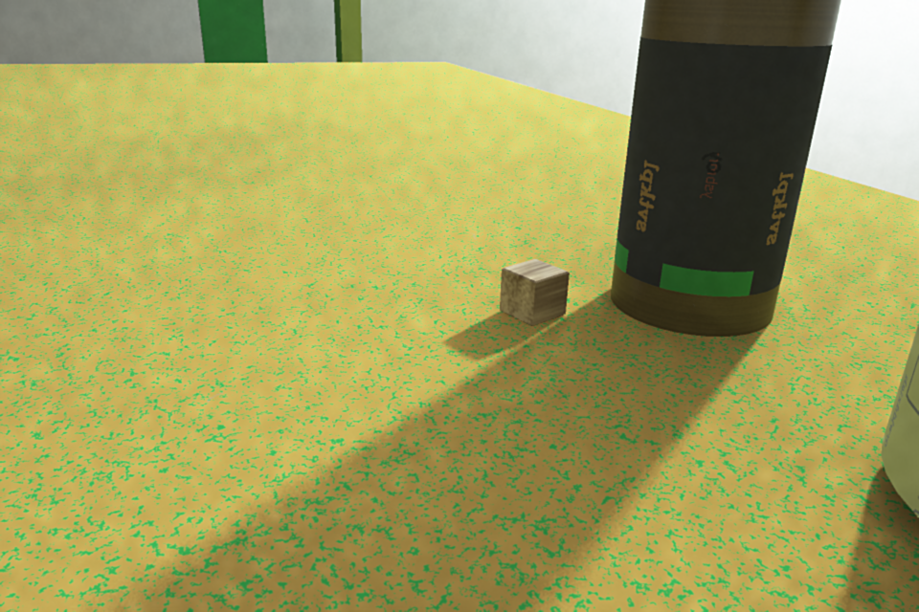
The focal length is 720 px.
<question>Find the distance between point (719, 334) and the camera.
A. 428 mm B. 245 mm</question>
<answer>B</answer>
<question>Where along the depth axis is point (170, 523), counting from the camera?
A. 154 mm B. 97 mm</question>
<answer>A</answer>
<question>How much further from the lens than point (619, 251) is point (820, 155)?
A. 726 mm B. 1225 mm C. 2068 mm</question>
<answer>C</answer>
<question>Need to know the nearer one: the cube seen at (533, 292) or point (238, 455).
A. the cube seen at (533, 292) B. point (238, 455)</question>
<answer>B</answer>
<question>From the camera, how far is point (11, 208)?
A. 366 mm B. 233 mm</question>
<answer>A</answer>
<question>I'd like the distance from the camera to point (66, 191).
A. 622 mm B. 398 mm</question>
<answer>B</answer>
